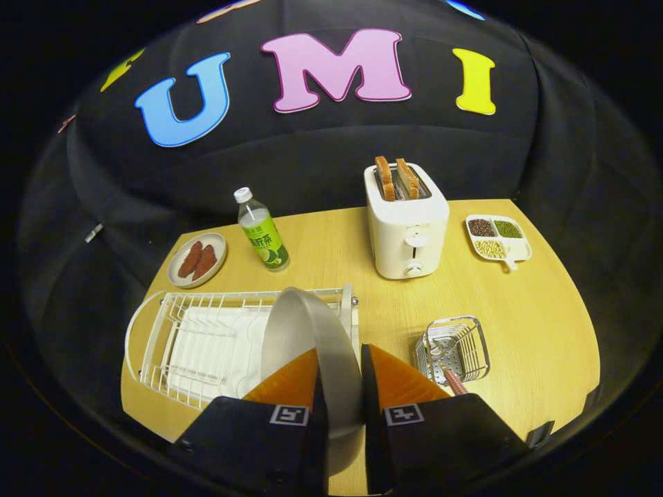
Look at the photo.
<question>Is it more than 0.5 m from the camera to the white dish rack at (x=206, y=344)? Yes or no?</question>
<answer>no</answer>
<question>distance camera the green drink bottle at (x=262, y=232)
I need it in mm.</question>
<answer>388 mm</answer>
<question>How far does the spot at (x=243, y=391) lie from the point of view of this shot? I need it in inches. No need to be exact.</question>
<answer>11 in</answer>
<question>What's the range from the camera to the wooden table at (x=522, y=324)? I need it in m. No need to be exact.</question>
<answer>0.27 m</answer>
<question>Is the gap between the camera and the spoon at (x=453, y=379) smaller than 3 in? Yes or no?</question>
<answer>no</answer>
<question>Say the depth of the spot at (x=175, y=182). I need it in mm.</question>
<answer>561 mm</answer>
